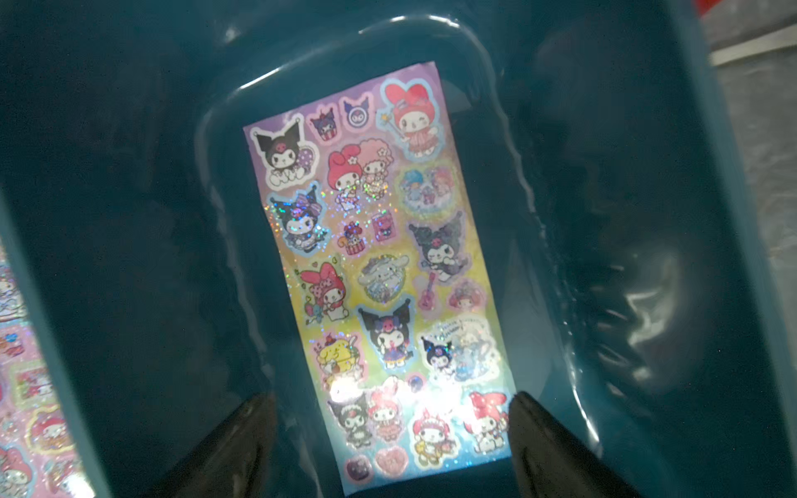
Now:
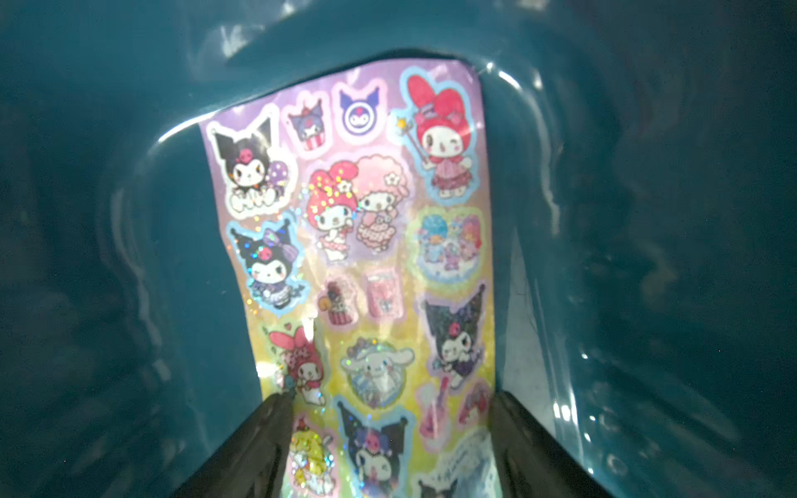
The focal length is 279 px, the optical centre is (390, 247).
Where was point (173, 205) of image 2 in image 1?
[226, 147]
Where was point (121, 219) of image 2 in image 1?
[191, 156]
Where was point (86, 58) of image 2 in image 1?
[185, 36]
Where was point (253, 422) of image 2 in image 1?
on the gripper
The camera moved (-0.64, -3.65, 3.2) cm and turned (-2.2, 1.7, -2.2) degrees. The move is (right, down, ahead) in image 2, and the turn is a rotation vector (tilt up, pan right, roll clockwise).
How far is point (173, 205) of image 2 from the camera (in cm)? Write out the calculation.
In image 1: (226, 147)
Lens distortion: small
With the camera's turn undone = (226, 147) rotated by (2.2, -1.7, 2.2) degrees = (216, 126)
Parallax in y = 126 - 205 = -79 px
Pixels from centre = 126 - 247 = -121 px
Depth = (focal length * move down - pixels from centre * move ahead) / parallax = (279 * (-3.65) - (-121) * 3.2) / (-79) = (-1018.35 - (-387.2)) / (-79) = -631.15 / (-79) = 8.0 cm
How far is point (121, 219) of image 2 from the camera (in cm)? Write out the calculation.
In image 1: (191, 156)
Lens distortion: small
With the camera's turn undone = (191, 156) rotated by (2.2, -1.7, 2.2) degrees = (179, 134)
Parallax in y = 134 - 219 = -85 px
Pixels from centre = 134 - 247 = -113 px
Depth = (focal length * move down - pixels from centre * move ahead) / parallax = (279 * (-3.65) - (-113) * 3.2) / (-85) = (-1018.35 - (-361.6)) / (-85) = -656.75 / (-85) = 7.7 cm
